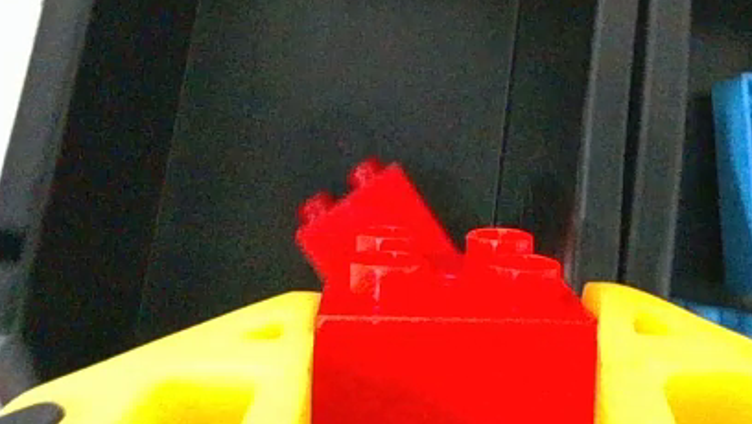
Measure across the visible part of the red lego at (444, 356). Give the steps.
Actual size ≈ 2.9 cm
Edges: (314, 356), (596, 356)
Apparent size = 596 - 314 = 282 px
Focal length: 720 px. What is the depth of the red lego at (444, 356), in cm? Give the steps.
Distance = focal length · actual size / apparent size = 720 · 2.9 / 282 = 7.4 cm
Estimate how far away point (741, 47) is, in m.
0.238
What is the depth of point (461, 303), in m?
0.075
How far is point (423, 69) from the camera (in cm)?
22.4
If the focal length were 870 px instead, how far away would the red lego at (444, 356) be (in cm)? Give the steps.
Distance = focal length · actual size / apparent size = 870 · 2.9 / 282 = 8.9 cm
